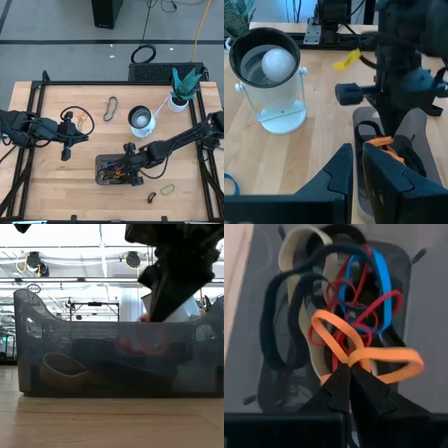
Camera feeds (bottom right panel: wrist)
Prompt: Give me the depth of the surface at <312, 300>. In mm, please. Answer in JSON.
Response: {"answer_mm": 174}

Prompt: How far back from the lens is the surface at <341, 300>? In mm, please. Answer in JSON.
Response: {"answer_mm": 157}

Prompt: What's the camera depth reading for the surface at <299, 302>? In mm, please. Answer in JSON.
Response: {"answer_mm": 155}

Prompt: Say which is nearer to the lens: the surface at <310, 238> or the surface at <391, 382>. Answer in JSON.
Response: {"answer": "surface at <391, 382>"}

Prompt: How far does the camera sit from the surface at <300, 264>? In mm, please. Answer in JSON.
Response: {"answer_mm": 176}

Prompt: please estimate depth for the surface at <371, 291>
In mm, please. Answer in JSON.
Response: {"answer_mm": 163}

